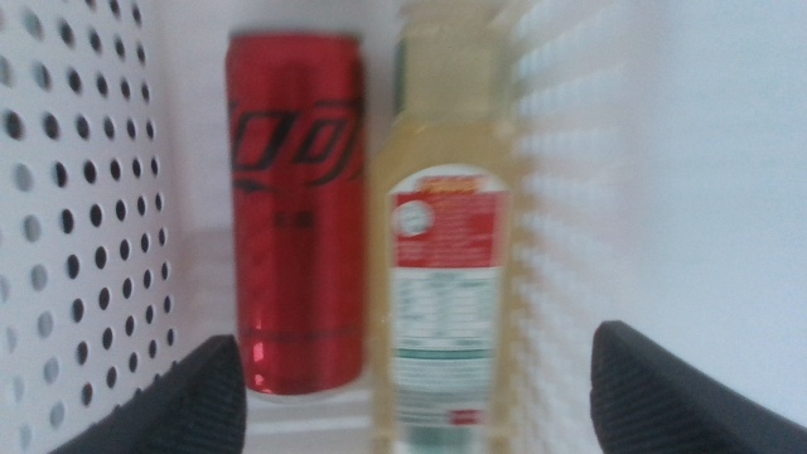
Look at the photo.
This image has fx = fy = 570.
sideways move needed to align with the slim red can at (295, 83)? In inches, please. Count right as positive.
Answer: -1.7
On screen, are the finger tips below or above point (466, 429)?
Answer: above
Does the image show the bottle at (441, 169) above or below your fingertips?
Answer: above
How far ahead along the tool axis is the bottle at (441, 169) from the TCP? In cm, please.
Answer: 9.6
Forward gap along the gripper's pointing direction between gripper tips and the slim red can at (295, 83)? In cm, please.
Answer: 10.8
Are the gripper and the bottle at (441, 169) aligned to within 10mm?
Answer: no
